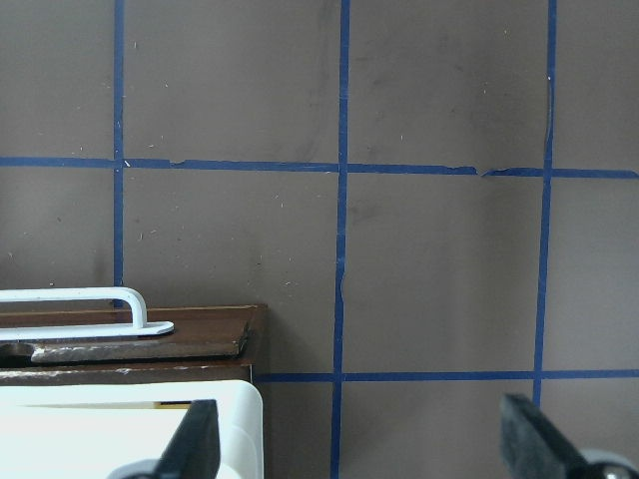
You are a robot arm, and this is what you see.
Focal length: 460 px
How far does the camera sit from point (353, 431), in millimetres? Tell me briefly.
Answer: 537 mm from the camera.
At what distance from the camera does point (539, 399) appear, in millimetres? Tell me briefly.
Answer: Somewhere near 552 mm.
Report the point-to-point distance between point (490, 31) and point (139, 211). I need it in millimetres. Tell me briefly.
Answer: Roughly 442 mm in a straight line.
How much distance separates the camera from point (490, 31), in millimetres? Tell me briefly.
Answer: About 524 mm.
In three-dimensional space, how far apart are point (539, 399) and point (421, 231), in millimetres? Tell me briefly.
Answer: It's about 249 mm.
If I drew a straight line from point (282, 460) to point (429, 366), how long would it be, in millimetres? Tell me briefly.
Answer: About 202 mm, straight-line.
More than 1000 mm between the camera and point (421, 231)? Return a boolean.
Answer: False
